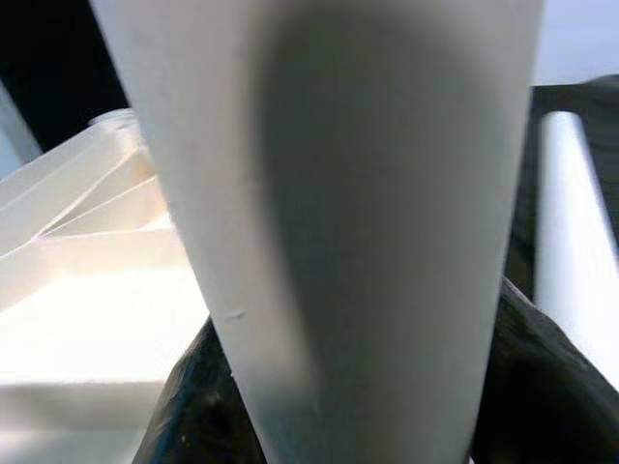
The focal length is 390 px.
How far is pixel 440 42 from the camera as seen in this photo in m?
0.042

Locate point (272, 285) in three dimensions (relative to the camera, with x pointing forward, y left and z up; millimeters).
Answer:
(54, 5, -8)

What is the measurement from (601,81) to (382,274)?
1.772 ft

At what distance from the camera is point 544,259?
24.3 cm

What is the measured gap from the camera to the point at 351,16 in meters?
0.040

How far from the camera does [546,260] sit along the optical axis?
9.49 inches

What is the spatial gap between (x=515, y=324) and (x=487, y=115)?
3.5 cm

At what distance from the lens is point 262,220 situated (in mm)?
50

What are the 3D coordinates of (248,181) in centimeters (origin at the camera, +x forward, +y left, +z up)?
(4.8, 0.8, 0.6)

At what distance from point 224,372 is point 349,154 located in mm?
39

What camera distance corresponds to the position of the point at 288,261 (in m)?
0.051

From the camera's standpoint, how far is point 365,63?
0.041 m

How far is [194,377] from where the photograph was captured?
60 millimetres

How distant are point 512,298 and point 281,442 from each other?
0.045 m

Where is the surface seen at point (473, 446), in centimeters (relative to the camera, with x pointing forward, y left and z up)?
(6.5, -2.7, -3.7)

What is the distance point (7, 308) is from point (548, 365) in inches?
11.09

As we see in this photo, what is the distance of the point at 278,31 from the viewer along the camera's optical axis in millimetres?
40

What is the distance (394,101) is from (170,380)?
0.054m
